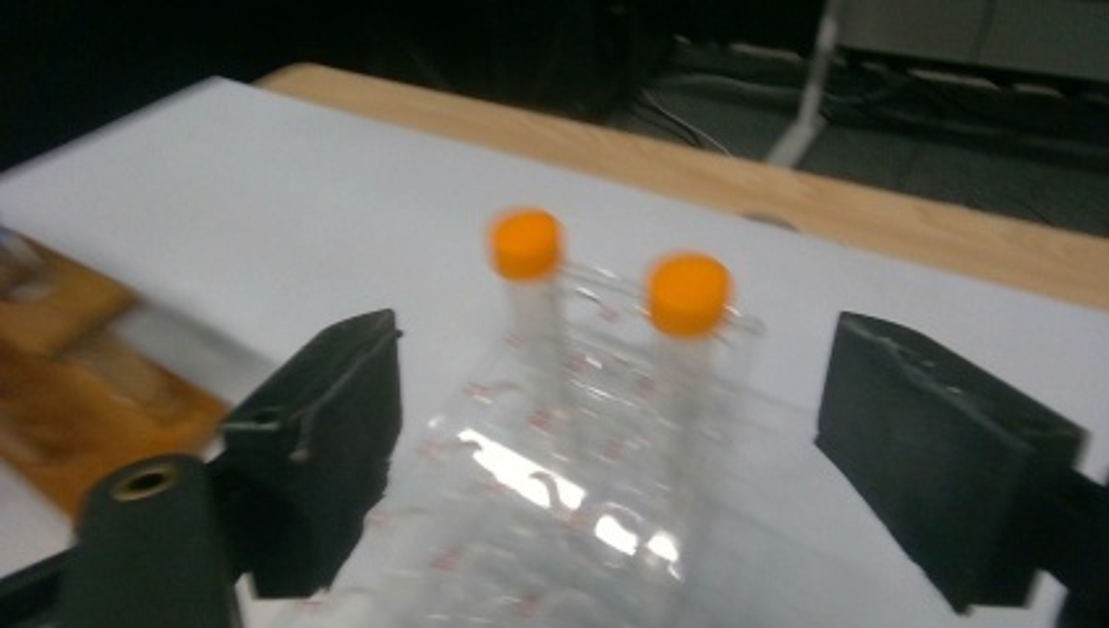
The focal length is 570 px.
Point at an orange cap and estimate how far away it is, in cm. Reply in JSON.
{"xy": [691, 281], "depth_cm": 13.6}
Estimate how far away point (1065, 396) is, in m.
0.244
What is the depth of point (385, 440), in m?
0.086
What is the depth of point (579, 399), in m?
0.256
